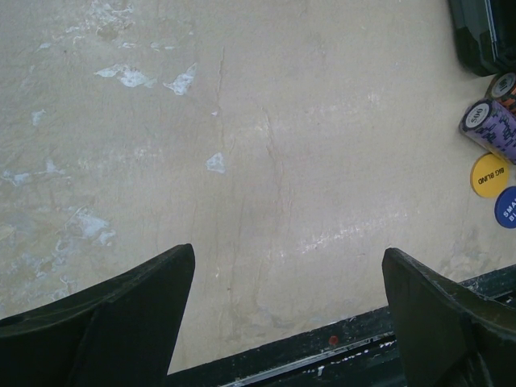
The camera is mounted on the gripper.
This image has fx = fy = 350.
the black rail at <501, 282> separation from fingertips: 358 millimetres
